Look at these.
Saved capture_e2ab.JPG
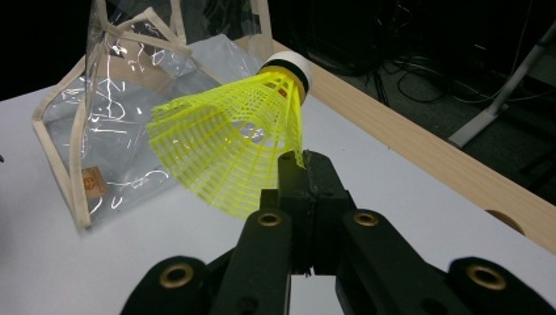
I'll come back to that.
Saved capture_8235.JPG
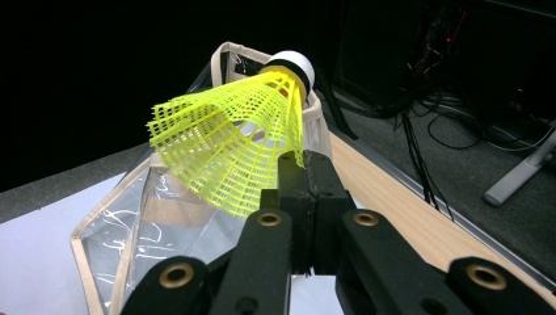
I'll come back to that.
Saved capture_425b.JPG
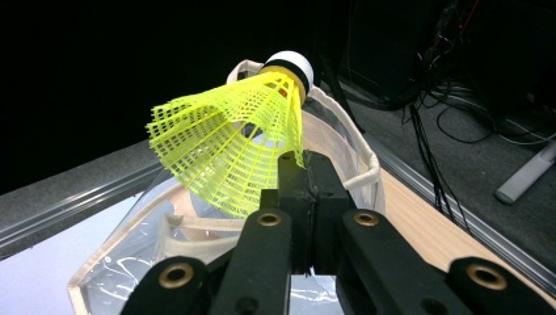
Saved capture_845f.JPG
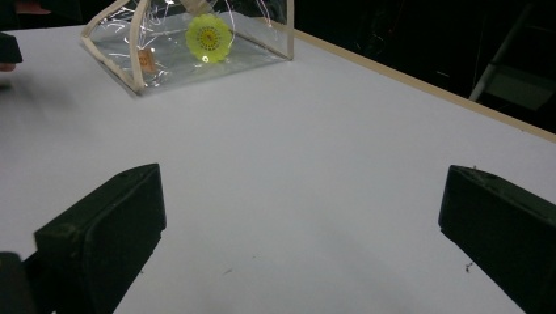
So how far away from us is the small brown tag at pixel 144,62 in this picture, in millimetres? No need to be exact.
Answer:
Around 343 mm.
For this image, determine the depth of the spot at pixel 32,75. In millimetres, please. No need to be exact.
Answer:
Around 345 mm.
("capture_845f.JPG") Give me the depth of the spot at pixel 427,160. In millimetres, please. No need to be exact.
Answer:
Around 285 mm.
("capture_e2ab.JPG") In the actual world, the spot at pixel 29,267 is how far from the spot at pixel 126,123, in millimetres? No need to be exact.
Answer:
Around 182 mm.
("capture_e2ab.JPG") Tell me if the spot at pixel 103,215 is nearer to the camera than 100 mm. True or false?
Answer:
False.
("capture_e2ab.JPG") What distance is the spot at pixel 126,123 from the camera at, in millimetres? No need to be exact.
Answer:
Around 366 mm.
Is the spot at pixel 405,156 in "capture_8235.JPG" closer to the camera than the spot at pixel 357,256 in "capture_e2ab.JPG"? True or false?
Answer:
False.
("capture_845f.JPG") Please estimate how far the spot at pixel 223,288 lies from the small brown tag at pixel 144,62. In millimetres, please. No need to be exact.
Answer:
Around 290 mm.
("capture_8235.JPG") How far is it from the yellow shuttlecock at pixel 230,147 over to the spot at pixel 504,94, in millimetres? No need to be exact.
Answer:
Around 1712 mm.
